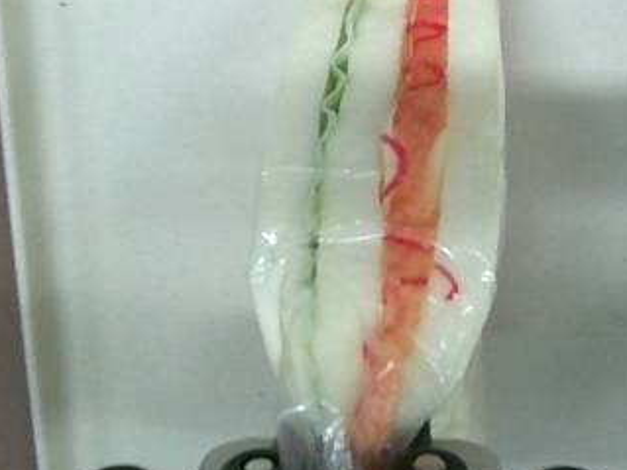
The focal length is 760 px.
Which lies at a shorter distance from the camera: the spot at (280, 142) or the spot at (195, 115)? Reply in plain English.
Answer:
The spot at (280, 142).
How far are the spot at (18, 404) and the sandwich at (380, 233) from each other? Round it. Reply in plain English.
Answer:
It's about 19 centimetres.
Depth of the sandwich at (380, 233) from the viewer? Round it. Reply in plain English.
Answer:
The sandwich at (380, 233) sits about 15 centimetres away.
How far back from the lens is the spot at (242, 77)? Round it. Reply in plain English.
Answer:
Around 23 centimetres.
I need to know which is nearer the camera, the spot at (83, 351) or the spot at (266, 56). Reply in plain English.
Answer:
The spot at (266, 56) is closer to the camera.
